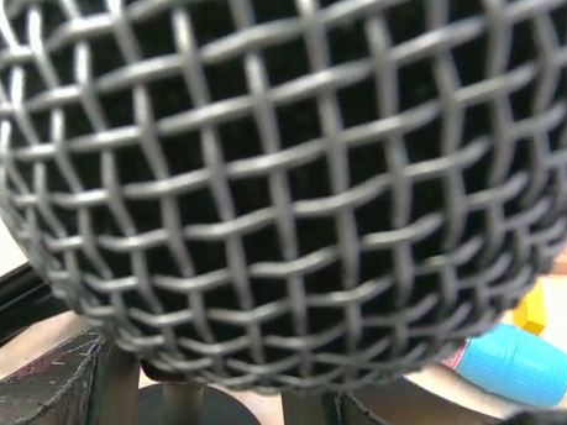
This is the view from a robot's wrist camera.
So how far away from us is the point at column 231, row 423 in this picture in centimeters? It's about 29.6 centimeters away.
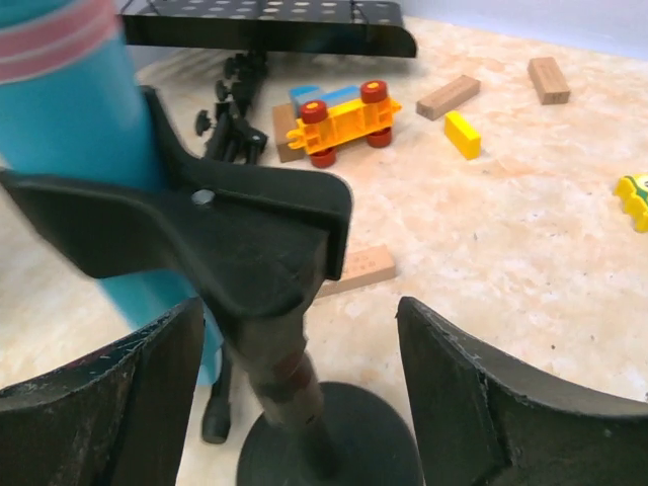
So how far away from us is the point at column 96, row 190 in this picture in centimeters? It's about 9.0 centimeters away.
